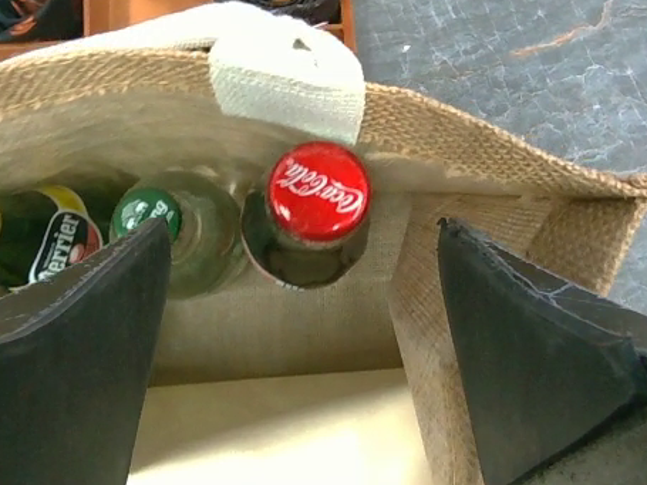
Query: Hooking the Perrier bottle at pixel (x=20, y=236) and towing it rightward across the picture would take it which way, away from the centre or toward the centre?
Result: toward the centre
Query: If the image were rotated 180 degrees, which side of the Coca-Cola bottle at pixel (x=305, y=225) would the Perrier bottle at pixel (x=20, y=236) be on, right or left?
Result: right
